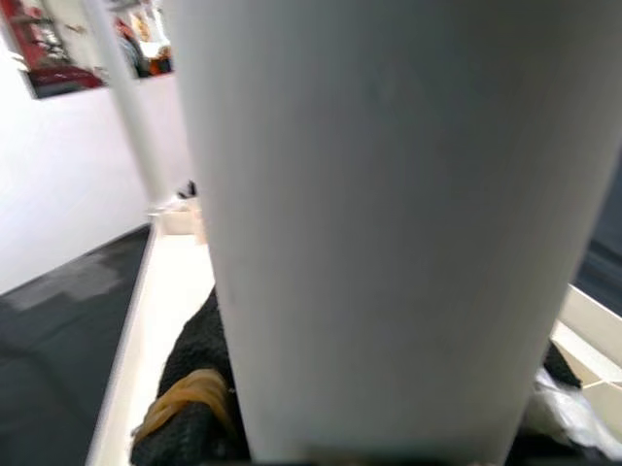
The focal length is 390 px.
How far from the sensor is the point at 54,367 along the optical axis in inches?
12.57

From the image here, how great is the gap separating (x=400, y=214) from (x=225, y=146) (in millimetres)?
22

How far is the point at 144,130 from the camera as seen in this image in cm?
48.0

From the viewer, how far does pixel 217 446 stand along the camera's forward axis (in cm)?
6.6

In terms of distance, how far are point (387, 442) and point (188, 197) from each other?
0.498 metres

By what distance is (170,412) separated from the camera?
66mm

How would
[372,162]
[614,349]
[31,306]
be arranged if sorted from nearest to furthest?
[372,162], [614,349], [31,306]

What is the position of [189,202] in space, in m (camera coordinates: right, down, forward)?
(-0.159, -0.031, 0.506)

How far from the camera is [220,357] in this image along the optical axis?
0.237 ft

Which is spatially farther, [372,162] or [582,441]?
[582,441]

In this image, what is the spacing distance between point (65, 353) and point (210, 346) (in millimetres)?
335

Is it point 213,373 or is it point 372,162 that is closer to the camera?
point 372,162

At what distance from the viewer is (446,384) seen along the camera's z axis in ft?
0.180

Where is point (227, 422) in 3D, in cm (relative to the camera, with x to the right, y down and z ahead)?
(-1.5, 3.5, 6.8)

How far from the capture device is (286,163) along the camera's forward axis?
1.75 inches

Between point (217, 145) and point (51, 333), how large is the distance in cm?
40.1

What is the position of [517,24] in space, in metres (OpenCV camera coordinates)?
(0.020, -0.019, 0.037)

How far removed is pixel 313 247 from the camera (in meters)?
0.047

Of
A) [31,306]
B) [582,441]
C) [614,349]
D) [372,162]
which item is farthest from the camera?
[31,306]

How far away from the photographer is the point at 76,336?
1.154 feet

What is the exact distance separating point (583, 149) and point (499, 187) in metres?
0.011

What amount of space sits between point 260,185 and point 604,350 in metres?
0.300

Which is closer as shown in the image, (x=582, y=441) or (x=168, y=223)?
(x=582, y=441)
